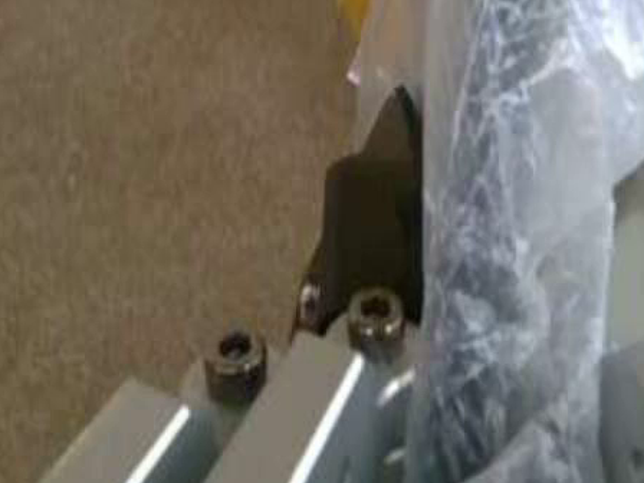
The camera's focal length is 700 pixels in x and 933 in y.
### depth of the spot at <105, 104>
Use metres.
0.528

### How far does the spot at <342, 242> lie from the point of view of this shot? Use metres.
0.115

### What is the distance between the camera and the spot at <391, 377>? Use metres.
0.098

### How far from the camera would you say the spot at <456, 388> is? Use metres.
0.093

